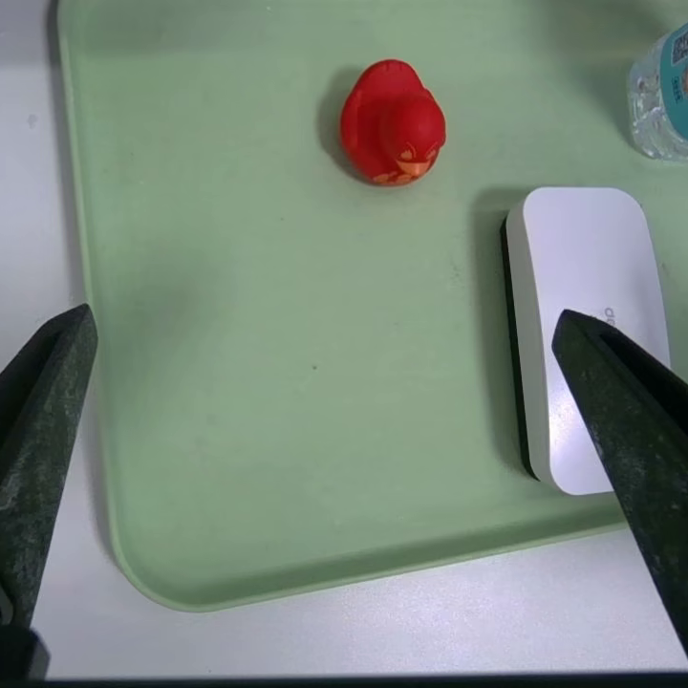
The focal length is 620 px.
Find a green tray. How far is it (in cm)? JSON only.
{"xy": [308, 431], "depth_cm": 25.6}
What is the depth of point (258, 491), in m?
0.249
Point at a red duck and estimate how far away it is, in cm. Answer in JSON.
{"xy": [393, 122], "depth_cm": 23.8}
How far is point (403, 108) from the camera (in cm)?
23.6
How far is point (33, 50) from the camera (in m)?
0.253
